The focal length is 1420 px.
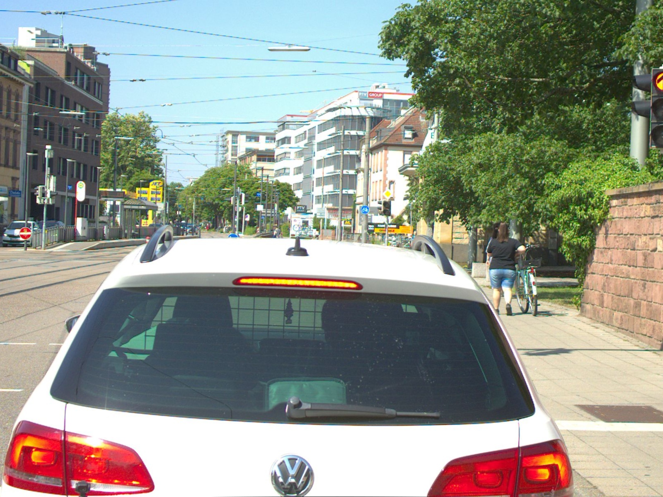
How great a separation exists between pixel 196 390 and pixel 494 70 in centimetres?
2260

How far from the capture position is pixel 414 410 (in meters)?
3.74

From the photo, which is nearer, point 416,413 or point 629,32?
point 416,413

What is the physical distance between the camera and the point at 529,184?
38.4 metres

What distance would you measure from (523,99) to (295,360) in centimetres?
2599

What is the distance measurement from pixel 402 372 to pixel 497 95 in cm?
2587

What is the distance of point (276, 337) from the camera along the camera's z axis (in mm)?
3895

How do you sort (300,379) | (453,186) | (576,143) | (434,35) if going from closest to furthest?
(300,379) → (434,35) → (576,143) → (453,186)

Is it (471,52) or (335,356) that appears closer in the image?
(335,356)

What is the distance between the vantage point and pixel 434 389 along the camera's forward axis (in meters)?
3.82

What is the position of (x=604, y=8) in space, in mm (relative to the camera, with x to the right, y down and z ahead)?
(4605, -4019, 23923)

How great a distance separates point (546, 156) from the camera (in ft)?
127

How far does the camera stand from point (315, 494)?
3524 millimetres

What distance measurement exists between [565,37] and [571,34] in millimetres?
2490

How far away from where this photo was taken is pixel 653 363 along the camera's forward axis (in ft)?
53.9

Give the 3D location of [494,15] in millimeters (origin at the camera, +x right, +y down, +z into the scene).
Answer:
(2838, -4037, 24698)

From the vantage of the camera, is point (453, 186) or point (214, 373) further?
point (453, 186)

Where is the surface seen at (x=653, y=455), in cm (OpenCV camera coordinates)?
(208, 133, 920)

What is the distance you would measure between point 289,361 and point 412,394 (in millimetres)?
362

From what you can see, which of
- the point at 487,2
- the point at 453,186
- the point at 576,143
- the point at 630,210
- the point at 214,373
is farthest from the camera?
the point at 453,186

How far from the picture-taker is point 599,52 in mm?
28181

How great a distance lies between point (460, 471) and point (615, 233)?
18396 millimetres

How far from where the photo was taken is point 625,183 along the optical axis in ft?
70.8
